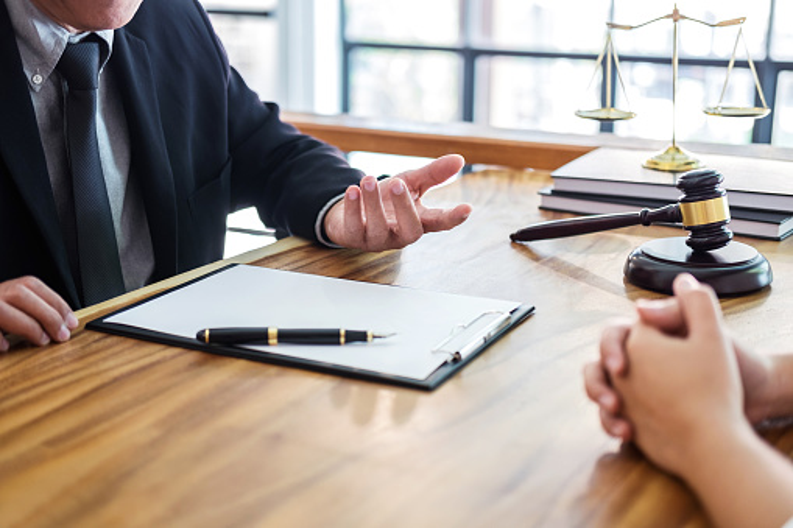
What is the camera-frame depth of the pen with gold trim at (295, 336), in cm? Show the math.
Opposite edges: (195, 336), (392, 336)
Actual span across the line of sight ≈ 19.9 cm
Span in the image = 392 − 195 = 197 px
Focal length ≈ 970 px
Depth = focal length × actual span / span in the image = 970 × 19.9 / 197 = 98.0 cm
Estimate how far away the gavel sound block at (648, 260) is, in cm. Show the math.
Opposite edges: (512, 241), (718, 173)
Actual span across the line of sight ≈ 26.9 cm
Span in the image = √((718 − 512)² + (241 − 173)²) = 217 px
Depth = focal length × actual span / span in the image = 970 × 26.9 / 217 = 120.2 cm
